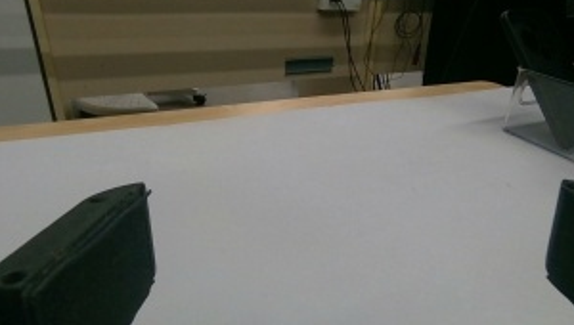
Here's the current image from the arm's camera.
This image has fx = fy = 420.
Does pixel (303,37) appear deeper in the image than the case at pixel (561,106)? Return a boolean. True
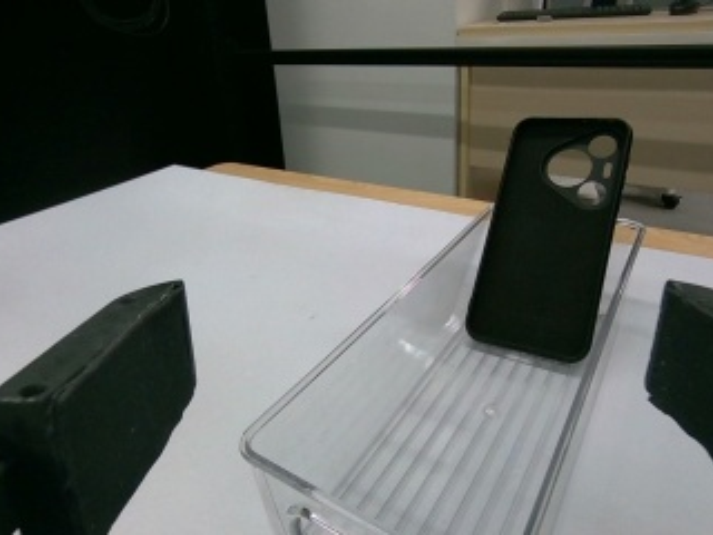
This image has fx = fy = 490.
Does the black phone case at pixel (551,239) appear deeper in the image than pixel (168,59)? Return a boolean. False
